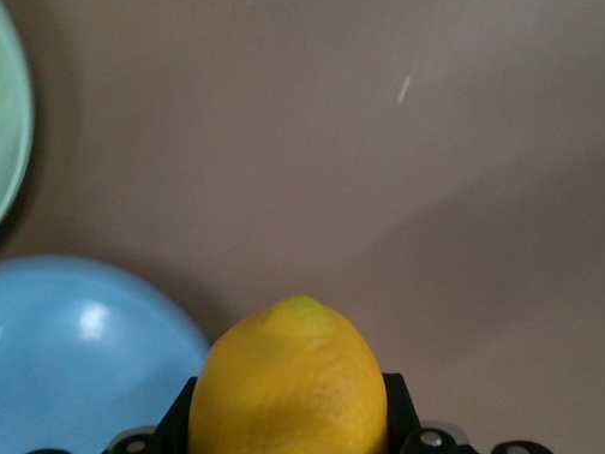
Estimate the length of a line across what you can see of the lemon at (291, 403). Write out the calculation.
Physical span: about 5.3 cm
Opposite edges: (191, 403), (385, 403)
Apparent span = 385 - 191 = 194 px
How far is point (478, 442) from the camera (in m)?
0.29
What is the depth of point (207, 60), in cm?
26.8
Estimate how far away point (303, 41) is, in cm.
26.6
